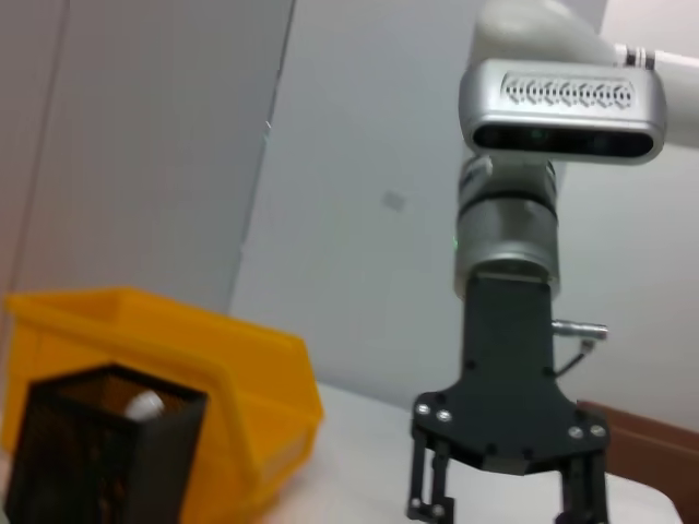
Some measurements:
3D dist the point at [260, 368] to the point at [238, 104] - 40.6 cm
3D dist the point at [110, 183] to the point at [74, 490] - 37.1 cm
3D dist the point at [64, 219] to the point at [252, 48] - 36.7 cm
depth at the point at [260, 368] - 56.8 cm
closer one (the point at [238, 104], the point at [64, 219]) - the point at [64, 219]
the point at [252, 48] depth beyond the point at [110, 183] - 20.1 cm
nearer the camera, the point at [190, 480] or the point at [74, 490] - the point at [74, 490]
